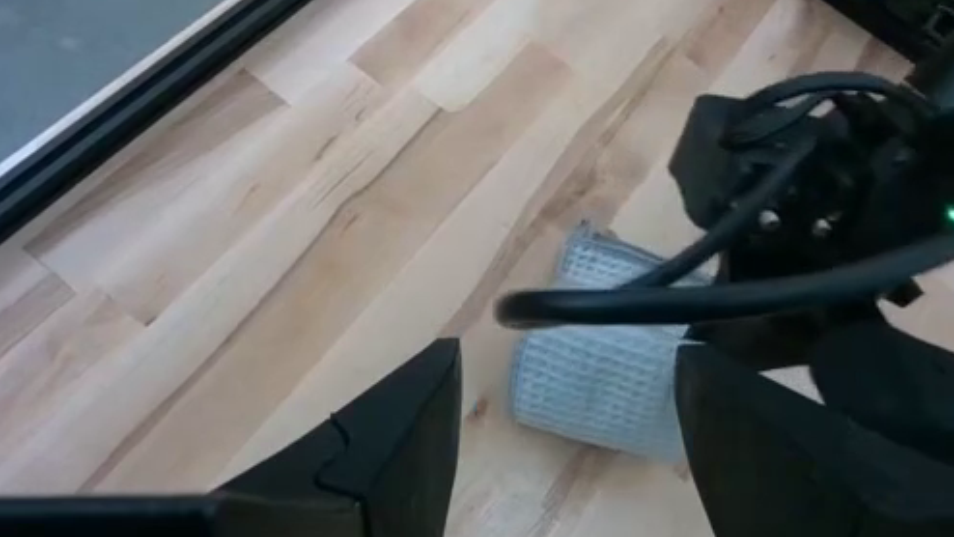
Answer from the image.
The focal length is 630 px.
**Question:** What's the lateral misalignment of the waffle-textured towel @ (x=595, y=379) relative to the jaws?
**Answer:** 0.034m to the right

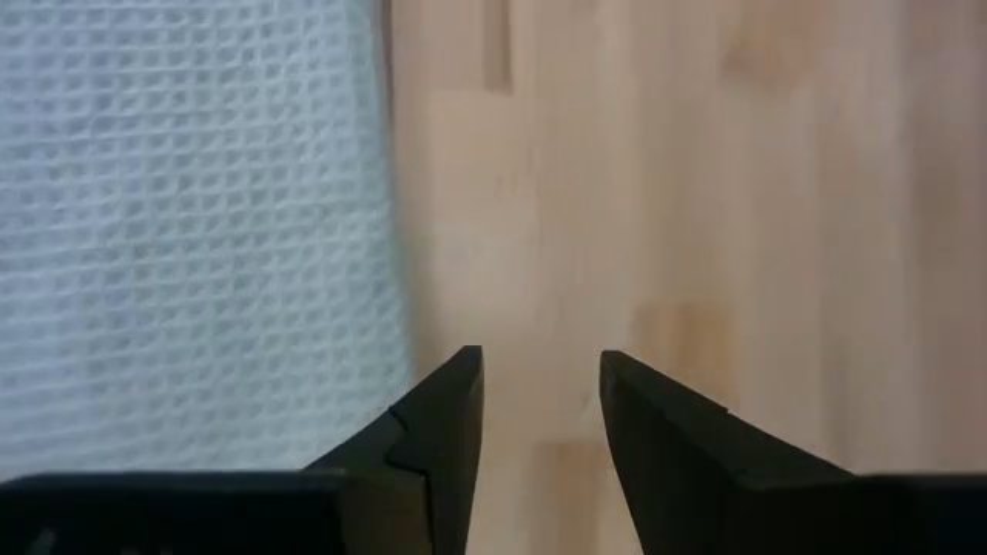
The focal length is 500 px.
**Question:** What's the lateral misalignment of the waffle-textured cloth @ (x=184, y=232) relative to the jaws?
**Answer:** 0.110m to the left

